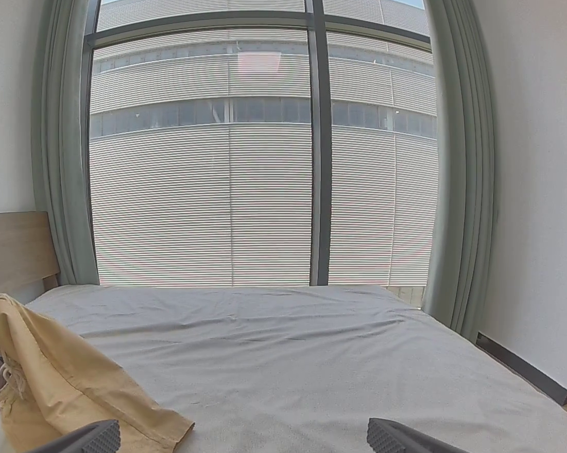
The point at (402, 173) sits 1.6 meters from the camera.
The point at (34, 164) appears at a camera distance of 1.2 meters.
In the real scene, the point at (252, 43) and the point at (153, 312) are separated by 1.7 meters, point to point.
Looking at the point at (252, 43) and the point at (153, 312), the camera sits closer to the point at (153, 312).
